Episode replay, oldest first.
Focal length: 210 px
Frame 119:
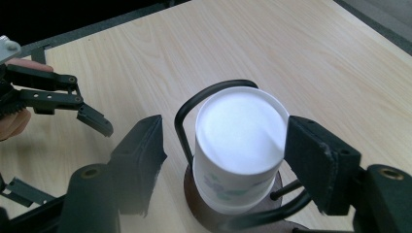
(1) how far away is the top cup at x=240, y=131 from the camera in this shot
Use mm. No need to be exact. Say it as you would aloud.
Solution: one hundred twenty-seven millimetres
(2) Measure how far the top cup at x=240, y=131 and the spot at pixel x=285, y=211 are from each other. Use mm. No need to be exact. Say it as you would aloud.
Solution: forty-nine millimetres
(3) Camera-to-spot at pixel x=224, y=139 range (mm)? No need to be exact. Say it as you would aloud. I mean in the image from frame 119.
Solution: one hundred twenty-four millimetres
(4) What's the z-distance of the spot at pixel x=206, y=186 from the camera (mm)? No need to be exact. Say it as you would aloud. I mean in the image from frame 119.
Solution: one hundred fifty-three millimetres
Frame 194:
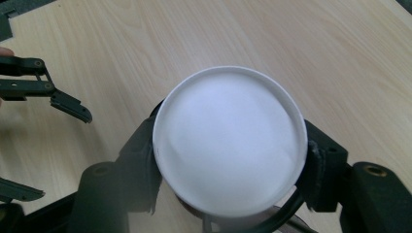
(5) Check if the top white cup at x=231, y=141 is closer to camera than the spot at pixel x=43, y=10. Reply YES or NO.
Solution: YES
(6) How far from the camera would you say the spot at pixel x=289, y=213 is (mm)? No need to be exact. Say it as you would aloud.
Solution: eighty-six millimetres
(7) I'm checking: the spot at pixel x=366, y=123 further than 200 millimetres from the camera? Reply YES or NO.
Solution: YES
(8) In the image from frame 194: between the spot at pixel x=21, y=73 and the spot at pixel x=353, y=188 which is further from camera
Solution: the spot at pixel x=21, y=73
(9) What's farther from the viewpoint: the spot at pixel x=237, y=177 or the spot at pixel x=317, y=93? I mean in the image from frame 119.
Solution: the spot at pixel x=317, y=93
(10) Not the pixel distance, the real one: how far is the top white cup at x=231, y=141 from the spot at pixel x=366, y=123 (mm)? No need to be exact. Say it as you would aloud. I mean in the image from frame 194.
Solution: two hundred fifty-one millimetres
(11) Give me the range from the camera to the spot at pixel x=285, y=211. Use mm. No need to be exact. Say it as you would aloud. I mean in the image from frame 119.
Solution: one hundred nine millimetres
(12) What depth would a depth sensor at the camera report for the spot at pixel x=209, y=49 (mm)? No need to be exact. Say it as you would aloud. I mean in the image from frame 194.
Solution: two hundred eighty-eight millimetres
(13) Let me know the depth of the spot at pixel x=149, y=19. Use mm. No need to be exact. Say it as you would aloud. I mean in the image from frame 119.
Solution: three hundred eighty-eight millimetres
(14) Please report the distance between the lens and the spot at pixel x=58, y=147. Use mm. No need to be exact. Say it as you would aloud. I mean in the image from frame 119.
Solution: two hundred seventy-one millimetres
